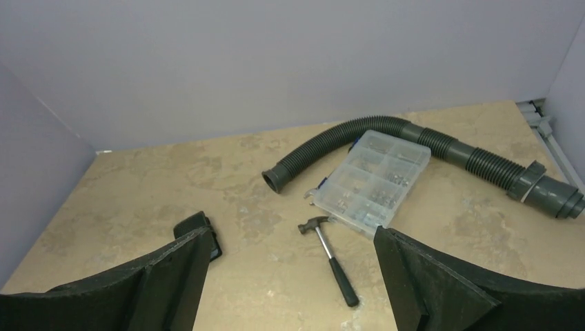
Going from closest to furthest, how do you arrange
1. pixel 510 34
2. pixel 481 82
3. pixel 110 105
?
pixel 510 34 → pixel 481 82 → pixel 110 105

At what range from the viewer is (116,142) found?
2.877 ft

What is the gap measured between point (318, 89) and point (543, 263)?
1.629 feet

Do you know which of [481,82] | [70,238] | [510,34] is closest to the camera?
[510,34]

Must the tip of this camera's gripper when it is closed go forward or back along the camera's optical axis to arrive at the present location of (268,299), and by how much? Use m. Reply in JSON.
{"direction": "forward", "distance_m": 0.336}

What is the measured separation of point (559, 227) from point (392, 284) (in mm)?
474

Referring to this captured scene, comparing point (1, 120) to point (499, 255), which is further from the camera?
point (1, 120)

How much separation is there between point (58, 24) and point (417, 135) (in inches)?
29.95

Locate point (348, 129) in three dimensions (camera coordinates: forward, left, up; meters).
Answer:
(0.634, -0.108, 0.083)

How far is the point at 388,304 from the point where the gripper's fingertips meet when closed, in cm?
35.7

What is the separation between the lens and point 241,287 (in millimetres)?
508

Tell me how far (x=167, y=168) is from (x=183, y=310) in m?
0.718

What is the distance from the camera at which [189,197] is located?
67.9 cm

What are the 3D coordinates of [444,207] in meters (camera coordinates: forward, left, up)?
(0.512, -0.252, -0.067)

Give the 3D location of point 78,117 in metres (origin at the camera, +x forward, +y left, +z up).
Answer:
(0.814, 0.601, 0.141)

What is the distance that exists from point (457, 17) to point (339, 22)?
20.6cm

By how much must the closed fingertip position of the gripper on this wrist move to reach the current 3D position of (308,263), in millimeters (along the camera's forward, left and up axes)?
(361, -21, -124)

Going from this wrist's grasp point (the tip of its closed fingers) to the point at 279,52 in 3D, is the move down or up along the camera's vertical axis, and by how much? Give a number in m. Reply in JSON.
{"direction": "up", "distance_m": 0.271}

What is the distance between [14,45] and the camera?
0.661 meters

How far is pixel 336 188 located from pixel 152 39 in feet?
1.580

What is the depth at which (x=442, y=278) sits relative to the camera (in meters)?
0.085

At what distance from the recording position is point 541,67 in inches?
22.38

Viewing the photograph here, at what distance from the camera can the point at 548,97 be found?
23.82 inches

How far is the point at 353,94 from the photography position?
0.663 m

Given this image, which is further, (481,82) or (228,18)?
(481,82)

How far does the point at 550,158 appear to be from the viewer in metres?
0.530
